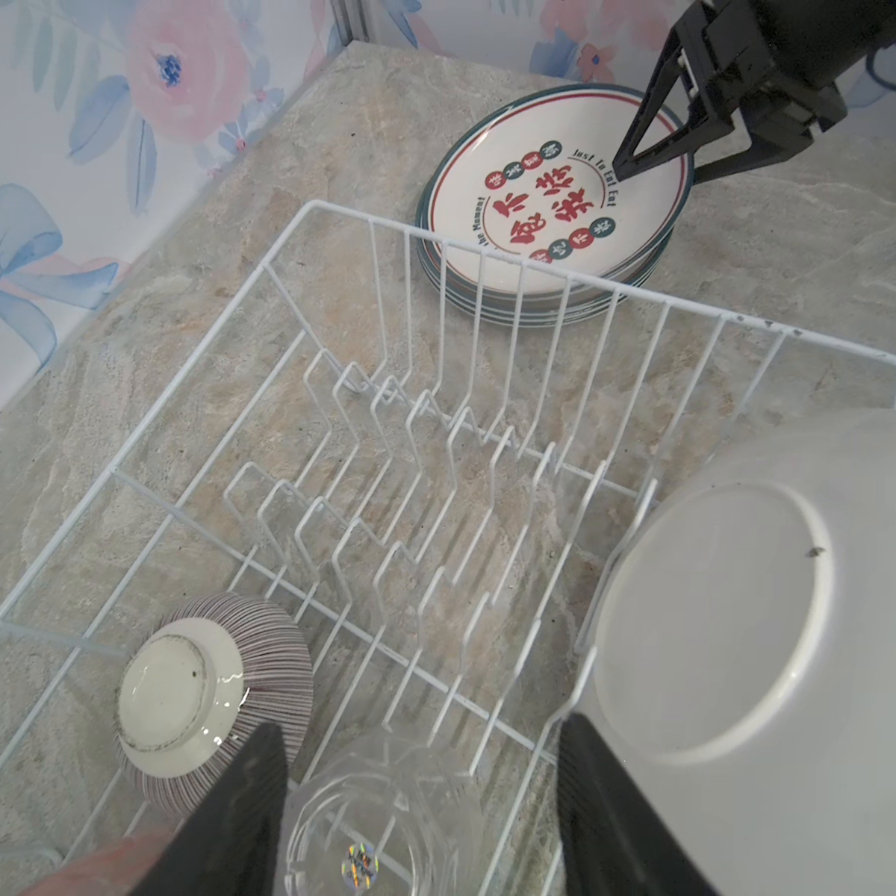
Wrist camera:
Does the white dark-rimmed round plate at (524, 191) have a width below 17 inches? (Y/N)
Y
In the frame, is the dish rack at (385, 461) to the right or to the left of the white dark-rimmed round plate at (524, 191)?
left
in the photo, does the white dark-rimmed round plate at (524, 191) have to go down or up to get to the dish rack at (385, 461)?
down
